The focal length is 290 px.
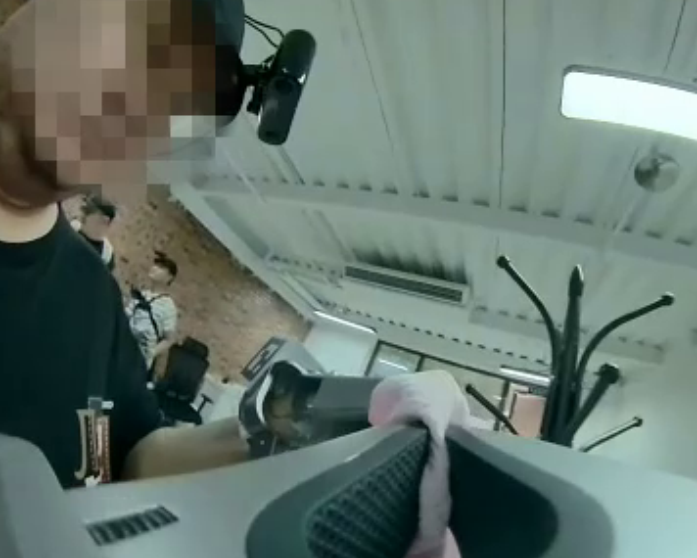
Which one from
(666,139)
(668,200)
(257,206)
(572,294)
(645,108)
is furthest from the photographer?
(257,206)

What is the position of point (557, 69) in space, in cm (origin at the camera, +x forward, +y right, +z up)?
(93.5, 86.9, 97.3)

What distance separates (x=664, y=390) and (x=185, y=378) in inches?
205.41

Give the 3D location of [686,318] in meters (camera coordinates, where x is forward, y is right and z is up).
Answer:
(1.511, 2.916, -0.384)

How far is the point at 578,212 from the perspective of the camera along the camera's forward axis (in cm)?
148.2

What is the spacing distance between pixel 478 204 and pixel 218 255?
357.4 cm

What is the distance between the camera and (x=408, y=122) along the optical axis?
1693mm

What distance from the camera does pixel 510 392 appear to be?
3949 mm

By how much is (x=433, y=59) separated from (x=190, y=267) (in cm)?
376.0

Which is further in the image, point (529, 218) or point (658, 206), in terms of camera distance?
point (529, 218)

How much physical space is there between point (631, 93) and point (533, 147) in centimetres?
79.8

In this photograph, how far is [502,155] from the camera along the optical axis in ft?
4.94

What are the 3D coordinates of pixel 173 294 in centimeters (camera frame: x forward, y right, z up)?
(379.5, -226.6, -19.9)

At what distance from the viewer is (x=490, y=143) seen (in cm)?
148.6

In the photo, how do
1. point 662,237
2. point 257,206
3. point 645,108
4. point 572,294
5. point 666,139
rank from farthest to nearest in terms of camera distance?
point 257,206 > point 662,237 > point 666,139 > point 645,108 > point 572,294

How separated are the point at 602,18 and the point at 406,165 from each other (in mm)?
1478

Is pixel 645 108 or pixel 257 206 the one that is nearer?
pixel 645 108

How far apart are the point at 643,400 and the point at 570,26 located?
3790 mm

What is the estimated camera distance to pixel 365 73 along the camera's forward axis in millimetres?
1552

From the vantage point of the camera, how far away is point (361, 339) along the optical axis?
4805 millimetres

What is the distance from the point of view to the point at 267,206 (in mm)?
3526

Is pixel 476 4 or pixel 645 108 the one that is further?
pixel 476 4

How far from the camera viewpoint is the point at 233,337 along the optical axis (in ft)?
15.05
